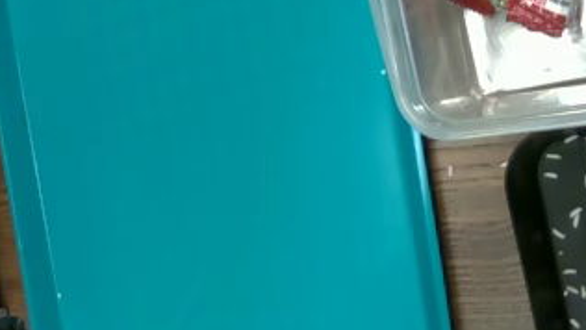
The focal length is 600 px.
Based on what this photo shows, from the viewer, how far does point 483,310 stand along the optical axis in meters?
0.311

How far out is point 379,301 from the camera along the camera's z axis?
0.338 m

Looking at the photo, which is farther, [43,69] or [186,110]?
[43,69]

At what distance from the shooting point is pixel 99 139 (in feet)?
1.365

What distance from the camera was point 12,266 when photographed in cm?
47.1

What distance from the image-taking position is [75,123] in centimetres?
42.4

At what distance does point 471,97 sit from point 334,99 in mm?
76

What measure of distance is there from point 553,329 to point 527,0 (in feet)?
0.522

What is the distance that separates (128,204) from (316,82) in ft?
0.525

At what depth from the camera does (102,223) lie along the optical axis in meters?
0.423

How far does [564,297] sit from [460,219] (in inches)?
2.41

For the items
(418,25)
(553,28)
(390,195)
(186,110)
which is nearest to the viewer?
(418,25)

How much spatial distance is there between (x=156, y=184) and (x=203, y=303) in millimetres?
82

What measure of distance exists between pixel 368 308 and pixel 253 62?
0.514ft

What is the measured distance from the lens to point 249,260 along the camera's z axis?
1.224ft

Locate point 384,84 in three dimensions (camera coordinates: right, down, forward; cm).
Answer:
(5.0, -4.4, 32.0)

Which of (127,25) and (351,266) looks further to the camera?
(127,25)

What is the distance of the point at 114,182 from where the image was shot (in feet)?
1.360

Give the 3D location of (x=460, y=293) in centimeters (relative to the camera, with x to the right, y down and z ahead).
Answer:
(8.8, 6.7, 31.5)

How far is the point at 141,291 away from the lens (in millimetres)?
415

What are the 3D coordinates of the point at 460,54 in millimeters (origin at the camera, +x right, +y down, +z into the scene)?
(85, -56, 297)

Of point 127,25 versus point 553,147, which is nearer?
point 553,147

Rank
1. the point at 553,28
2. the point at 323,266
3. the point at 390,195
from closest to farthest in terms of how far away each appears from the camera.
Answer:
the point at 553,28 < the point at 390,195 < the point at 323,266
